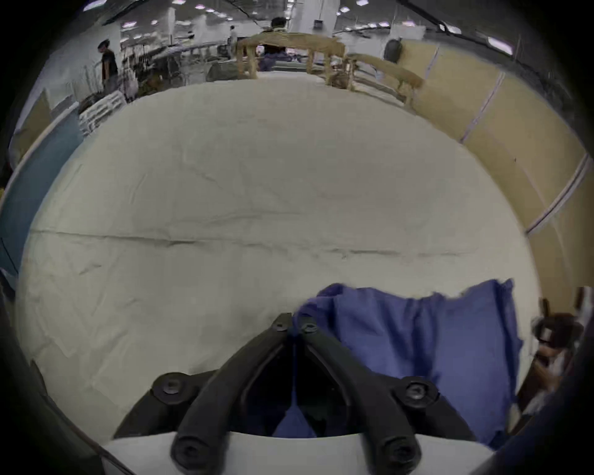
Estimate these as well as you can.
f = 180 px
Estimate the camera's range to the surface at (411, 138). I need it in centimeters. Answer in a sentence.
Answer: The surface at (411, 138) has a depth from the camera of 36 cm.
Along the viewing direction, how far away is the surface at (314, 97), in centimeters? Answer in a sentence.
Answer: The range from the camera to the surface at (314, 97) is 41 cm.
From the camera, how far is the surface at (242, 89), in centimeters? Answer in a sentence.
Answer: The surface at (242, 89) sits 40 cm from the camera.
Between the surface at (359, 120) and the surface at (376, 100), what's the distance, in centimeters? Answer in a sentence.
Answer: The real-world distance between the surface at (359, 120) and the surface at (376, 100) is approximately 42 cm.
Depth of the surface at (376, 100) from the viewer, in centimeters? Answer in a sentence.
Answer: From the lens, the surface at (376, 100) is about 55 cm away.
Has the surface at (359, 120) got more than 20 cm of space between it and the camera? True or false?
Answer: true
